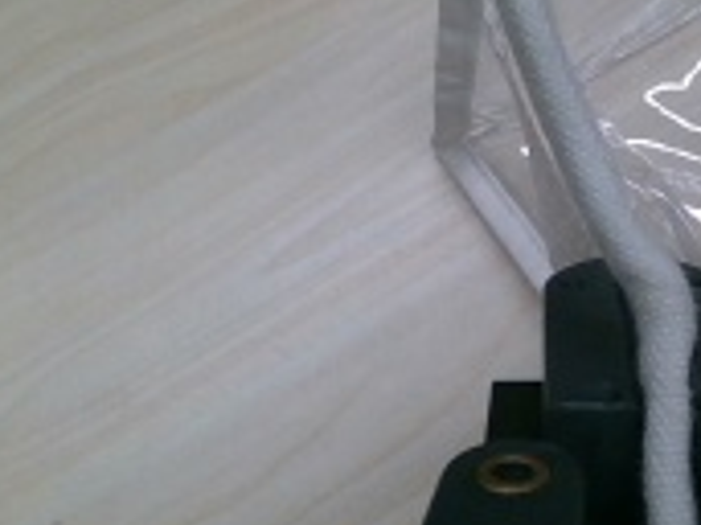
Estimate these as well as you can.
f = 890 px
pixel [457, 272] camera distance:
272 mm
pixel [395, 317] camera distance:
273 mm
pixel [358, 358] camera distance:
272 mm
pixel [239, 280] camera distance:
289 mm
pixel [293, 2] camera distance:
313 mm
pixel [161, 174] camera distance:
305 mm
